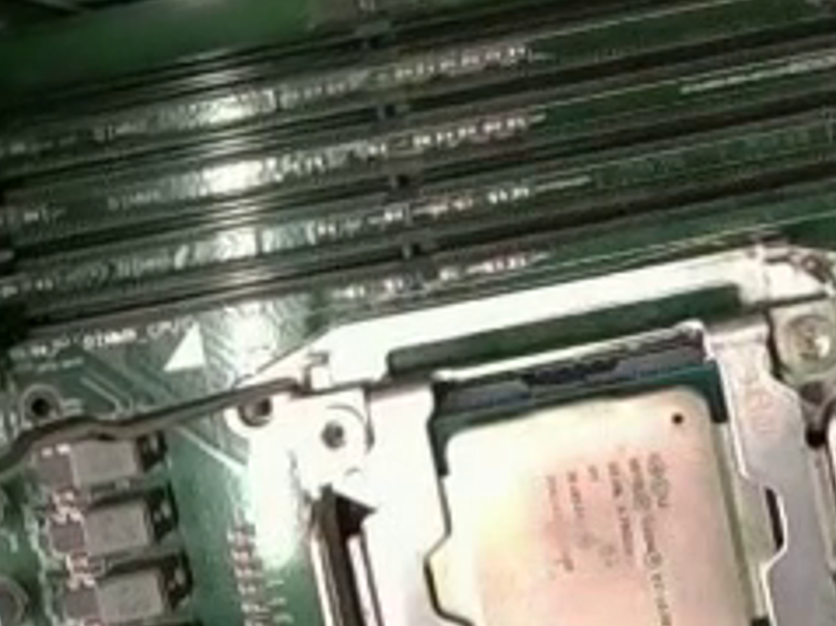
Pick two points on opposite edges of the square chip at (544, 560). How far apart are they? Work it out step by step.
Actual size ≈ 4.3 cm
Edges: (437, 582), (732, 523)
Size in pixels = √((732 - 437)² + (582 - 523)²) = 301 px
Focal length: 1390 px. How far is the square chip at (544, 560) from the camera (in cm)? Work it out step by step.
Distance = focal length × actual size / size in pixels = 1390 × 4.3 / 301 = 19.9 cm
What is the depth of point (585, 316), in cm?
20.3
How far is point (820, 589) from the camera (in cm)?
19.8
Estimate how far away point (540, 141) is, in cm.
20.3
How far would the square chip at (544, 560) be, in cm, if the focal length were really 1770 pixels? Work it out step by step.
Distance = focal length × actual size / size in pixels = 1770 × 4.3 / 301 = 25.3 cm
